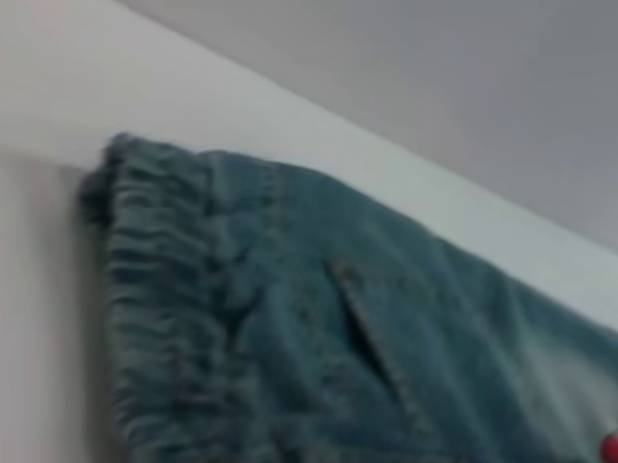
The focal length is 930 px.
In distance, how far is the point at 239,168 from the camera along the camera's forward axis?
380 mm

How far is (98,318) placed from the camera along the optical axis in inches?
12.15

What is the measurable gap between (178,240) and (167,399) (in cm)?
6.7

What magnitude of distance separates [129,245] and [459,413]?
18.3 centimetres

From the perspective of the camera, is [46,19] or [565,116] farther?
[565,116]

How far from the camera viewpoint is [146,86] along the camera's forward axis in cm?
44.8

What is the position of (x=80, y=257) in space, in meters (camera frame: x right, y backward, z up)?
(-0.079, -0.323, -0.009)

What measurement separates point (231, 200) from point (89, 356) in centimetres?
9.5

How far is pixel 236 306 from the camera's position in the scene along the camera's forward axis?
328 mm

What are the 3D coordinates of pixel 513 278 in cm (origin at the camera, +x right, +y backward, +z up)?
(12.9, -59.0, -3.0)

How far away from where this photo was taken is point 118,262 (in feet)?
0.999

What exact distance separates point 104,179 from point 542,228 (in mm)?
478

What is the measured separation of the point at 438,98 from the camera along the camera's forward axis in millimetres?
616

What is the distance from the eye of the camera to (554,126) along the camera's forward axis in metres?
0.665

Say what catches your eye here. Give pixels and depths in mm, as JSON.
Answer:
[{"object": "waist", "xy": [164, 326], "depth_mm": 297}]

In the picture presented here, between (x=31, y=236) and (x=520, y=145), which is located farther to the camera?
(x=520, y=145)

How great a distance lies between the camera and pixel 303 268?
39.8 centimetres
